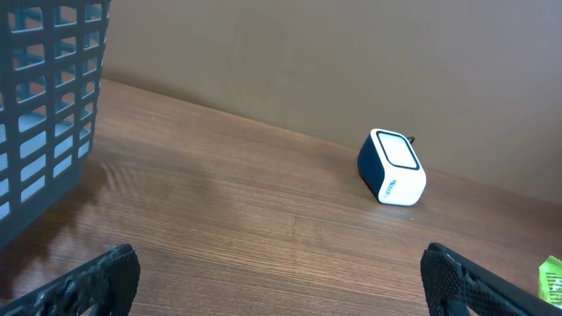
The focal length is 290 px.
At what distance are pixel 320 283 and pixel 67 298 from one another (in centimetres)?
27.5

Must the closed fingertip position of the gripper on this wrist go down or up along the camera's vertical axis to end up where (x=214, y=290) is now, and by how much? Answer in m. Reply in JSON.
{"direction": "down", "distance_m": 0.089}

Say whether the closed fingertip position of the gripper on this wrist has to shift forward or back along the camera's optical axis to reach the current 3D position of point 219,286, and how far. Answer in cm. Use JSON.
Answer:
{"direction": "forward", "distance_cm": 17.2}

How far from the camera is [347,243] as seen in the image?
0.372 meters

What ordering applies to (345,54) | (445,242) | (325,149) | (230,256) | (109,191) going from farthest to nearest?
(325,149), (345,54), (445,242), (109,191), (230,256)

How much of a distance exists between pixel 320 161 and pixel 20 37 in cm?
44.6

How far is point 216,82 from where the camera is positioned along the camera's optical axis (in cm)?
58.4

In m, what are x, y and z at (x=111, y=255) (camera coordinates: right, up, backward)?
(-0.050, -0.028, -0.083)

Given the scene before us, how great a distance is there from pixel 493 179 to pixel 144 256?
2.552ft

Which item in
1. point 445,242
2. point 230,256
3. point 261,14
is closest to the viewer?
point 230,256

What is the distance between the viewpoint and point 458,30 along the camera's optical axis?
1.723ft

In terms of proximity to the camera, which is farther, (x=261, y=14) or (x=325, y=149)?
(x=325, y=149)

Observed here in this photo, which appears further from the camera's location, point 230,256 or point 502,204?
point 502,204

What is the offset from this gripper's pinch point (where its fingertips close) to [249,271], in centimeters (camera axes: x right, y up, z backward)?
(-3.2, -8.2, -19.6)

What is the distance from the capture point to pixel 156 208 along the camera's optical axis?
0.325 metres

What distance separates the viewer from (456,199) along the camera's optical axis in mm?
582

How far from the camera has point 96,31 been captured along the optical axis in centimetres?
24.3

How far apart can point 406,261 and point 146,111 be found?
0.482 metres

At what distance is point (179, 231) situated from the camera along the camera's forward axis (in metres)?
0.307

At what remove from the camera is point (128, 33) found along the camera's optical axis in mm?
537

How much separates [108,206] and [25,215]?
77mm

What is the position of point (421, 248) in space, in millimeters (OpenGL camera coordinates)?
(202, -130, -408)

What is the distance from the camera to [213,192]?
377mm

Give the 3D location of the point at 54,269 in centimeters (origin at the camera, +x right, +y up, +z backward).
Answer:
(-19.0, -9.3, -23.5)

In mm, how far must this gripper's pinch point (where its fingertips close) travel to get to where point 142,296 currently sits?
202

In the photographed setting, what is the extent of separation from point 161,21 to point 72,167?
1.169 feet

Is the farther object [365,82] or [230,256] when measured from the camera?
[365,82]
